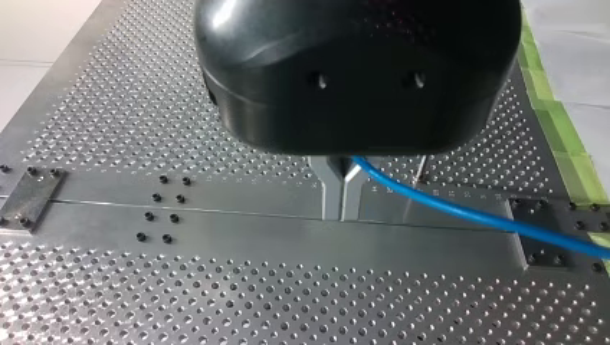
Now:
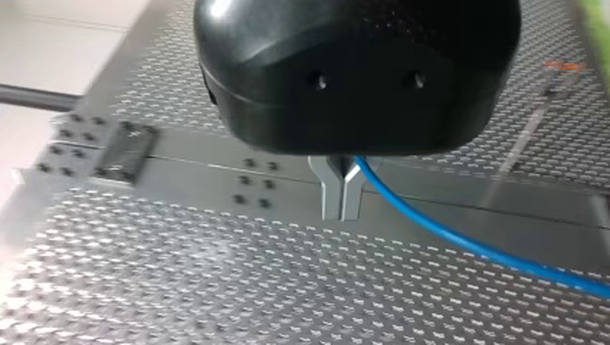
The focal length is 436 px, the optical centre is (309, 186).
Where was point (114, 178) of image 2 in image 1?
[14, 227]
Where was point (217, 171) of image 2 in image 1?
[125, 210]
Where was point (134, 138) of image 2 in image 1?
[41, 183]
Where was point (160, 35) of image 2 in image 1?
[80, 74]
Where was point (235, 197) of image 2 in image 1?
[140, 235]
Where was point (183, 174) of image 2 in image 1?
[89, 216]
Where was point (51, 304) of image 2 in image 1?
out of view
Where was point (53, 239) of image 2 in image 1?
out of view
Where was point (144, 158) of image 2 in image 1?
[49, 203]
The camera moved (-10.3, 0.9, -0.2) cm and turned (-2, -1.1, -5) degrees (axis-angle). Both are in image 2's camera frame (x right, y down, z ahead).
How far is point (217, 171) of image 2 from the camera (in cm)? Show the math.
Match in image 1: (125, 210)
Lens distortion: small
Corrected for the turn = (125, 210) rotated by (2, 1.1, 5) degrees = (134, 179)
Parallax in x = 134 - 217 = -83 px
Pixels from centre = 134 - 309 = -175 px
Depth = (focal length × move right - pixels from centre × move ahead) / parallax = (436 × (-10.3) - (-175) × (-0.2)) / (-83) = (-4490.8 - 35) / (-83) = -4525.8 / (-83) = 54.5 cm
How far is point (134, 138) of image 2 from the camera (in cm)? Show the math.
Match in image 1: (41, 183)
Lens distortion: small
Corrected for the turn = (41, 183) rotated by (2, 1.1, 5) degrees = (54, 145)
Parallax in x = 54 - 134 = -80 px
Pixels from centre = 54 - 309 = -255 px
Depth = (focal length × move right - pixels from centre × move ahead) / parallax = (436 × (-10.3) - (-255) × (-0.2)) / (-80) = (-4490.8 - 51) / (-80) = -4541.8 / (-80) = 56.8 cm
